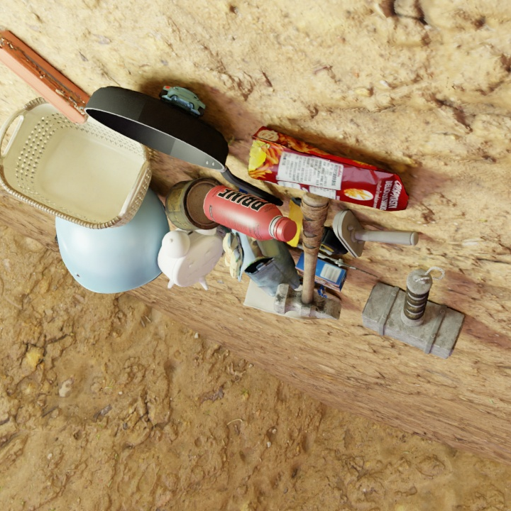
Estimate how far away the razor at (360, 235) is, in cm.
96.6
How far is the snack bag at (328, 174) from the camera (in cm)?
83.6
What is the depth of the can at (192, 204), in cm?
113.3
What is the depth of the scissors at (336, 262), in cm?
115.0
